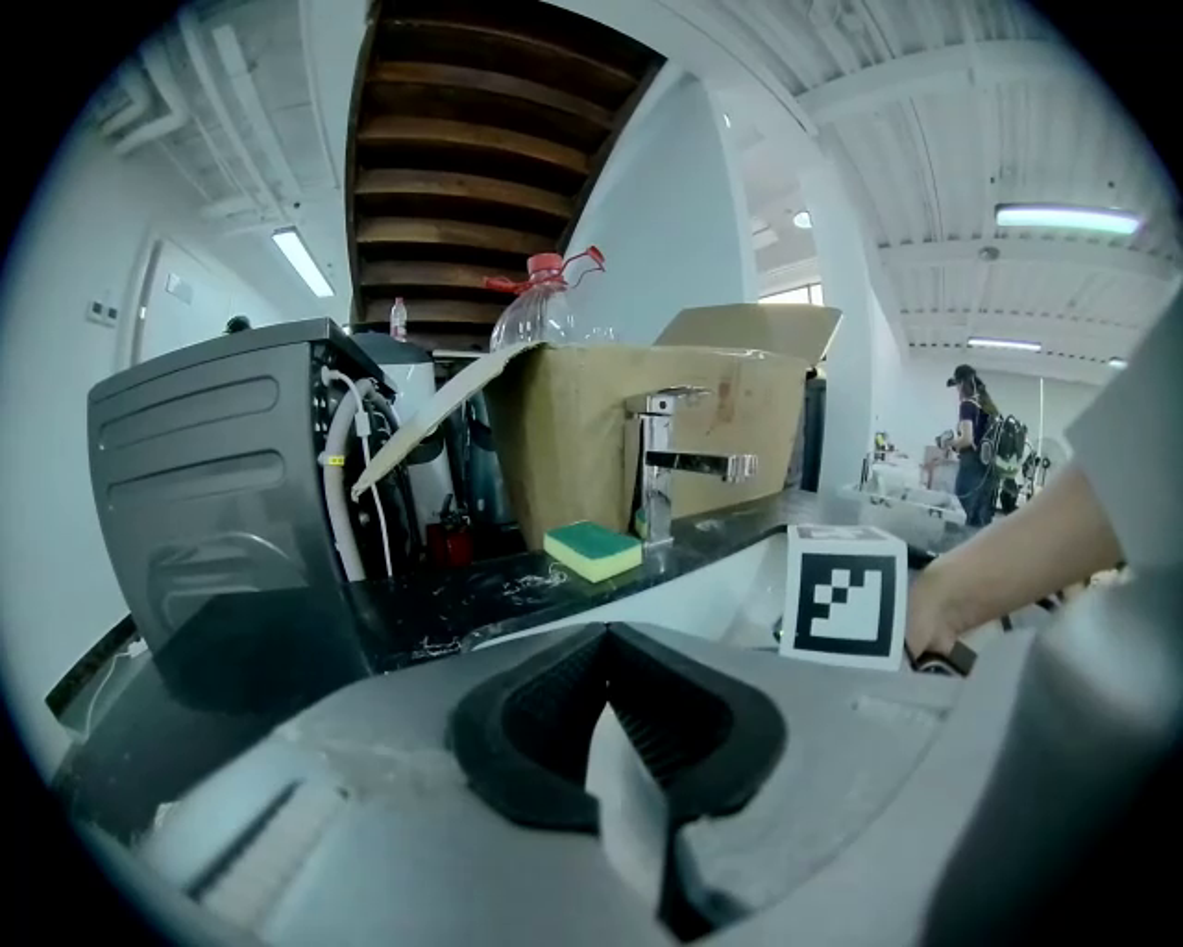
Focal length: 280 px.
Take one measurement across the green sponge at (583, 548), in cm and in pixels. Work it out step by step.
Actual span ≈ 9.8 cm
Opposite edges: (544, 534), (633, 567)
Span in pixels = sqrt((633 - 544)^2 + (567 - 534)^2) = 95 px
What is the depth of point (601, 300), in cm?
129.6
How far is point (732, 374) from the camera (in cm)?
37.5
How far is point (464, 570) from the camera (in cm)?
25.3
